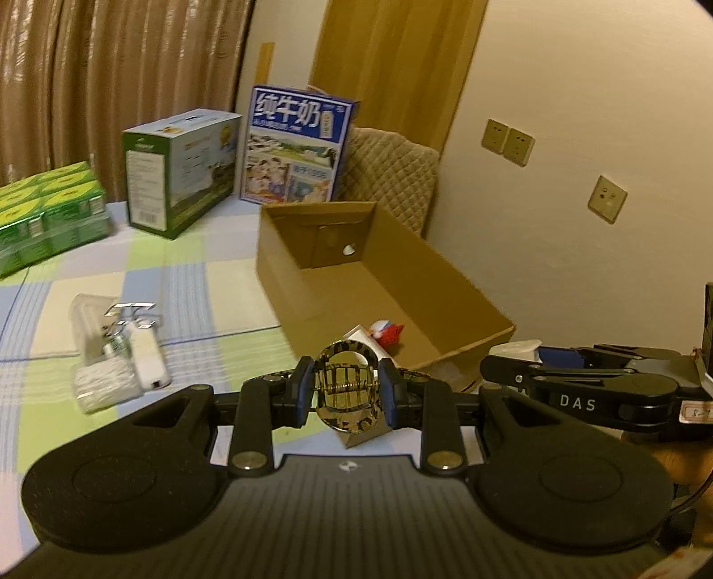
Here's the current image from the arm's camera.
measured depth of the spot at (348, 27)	61.7cm
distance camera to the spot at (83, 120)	92.1cm
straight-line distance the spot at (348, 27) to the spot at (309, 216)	51.9cm
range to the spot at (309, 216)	52.2cm
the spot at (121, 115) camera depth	104.4cm
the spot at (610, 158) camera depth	57.1cm
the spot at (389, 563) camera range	3.7cm
